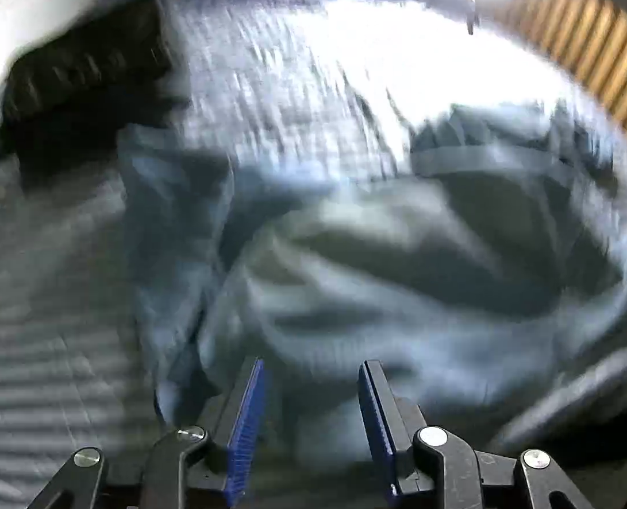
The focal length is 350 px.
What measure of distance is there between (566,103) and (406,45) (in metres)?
0.381

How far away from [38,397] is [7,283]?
0.154 metres

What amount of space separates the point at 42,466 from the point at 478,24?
129.9 cm

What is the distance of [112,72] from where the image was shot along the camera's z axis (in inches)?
12.76

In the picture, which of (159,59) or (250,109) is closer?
(159,59)

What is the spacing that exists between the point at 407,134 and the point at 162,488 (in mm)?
480

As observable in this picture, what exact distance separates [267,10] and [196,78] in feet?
1.265

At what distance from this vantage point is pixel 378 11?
76.8 cm

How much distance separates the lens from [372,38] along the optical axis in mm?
643

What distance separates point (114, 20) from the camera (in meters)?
0.378

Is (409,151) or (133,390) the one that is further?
(409,151)

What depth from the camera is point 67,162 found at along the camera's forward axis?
38.7 centimetres

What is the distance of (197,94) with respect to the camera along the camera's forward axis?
1.671 feet

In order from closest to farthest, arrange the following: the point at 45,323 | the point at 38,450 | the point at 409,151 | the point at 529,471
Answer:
the point at 529,471 → the point at 38,450 → the point at 45,323 → the point at 409,151

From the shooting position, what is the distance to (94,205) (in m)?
0.367

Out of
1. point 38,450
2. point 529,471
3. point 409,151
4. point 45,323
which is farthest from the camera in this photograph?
point 409,151

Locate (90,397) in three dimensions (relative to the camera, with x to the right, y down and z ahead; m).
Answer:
(-0.198, 0.124, 0.250)

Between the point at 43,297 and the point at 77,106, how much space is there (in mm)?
223

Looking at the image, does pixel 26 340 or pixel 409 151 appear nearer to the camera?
pixel 26 340

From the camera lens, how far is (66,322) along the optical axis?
28.5cm

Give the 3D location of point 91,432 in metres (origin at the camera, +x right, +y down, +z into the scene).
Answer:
(-0.192, 0.152, 0.233)

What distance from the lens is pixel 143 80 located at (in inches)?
13.36

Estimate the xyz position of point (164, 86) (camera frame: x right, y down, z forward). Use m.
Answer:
(-0.176, -0.202, 0.361)
